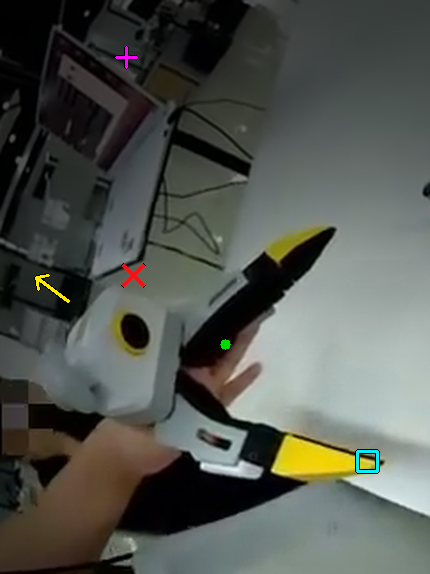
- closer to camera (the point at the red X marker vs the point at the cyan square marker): the point at the cyan square marker
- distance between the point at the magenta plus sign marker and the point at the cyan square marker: 6.19 m
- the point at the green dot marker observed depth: 0.28 m
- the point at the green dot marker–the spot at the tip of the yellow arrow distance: 5.54 m
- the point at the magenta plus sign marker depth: 4.96 m
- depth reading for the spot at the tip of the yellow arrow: 5.12 m
